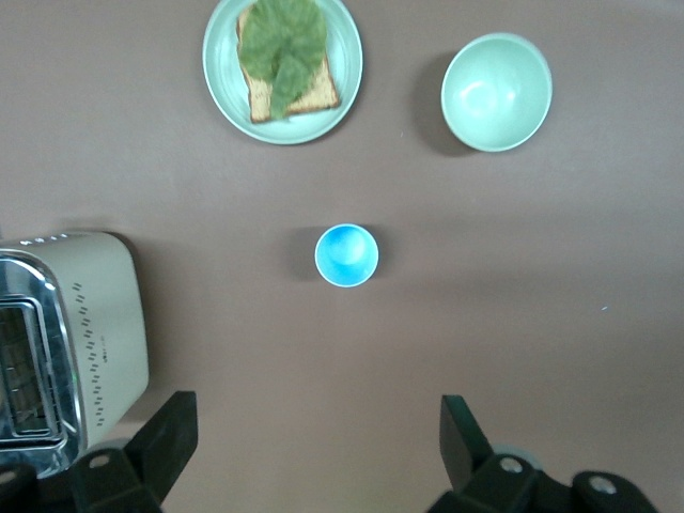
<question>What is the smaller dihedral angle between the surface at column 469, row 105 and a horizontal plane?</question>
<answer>7°.</answer>
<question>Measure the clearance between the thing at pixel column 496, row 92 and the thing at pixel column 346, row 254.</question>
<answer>168 mm.</answer>
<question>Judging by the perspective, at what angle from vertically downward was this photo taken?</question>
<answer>10°.</answer>
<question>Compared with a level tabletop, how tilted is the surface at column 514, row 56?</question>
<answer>48°.</answer>
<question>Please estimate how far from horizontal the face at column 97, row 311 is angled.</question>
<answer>89°.</answer>
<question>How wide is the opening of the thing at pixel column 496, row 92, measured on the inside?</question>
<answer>127 mm.</answer>
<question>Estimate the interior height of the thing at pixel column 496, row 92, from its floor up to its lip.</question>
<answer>36 mm.</answer>
